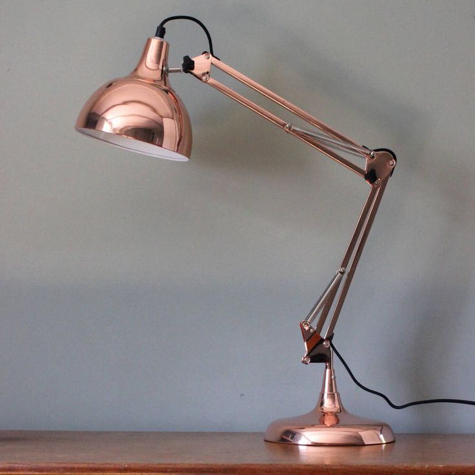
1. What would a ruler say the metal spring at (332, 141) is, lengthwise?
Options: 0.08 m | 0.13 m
0.13 m
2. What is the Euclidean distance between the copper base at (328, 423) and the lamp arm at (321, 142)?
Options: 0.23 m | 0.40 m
0.40 m
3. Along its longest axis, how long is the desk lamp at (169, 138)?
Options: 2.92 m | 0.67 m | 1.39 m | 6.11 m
0.67 m
